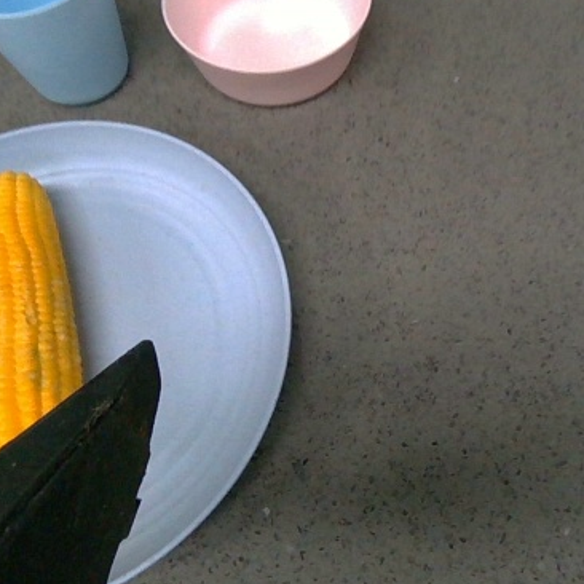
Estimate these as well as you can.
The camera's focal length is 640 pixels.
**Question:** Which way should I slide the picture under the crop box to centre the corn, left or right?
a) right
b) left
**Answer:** a)

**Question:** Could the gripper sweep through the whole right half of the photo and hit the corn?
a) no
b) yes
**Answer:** a)

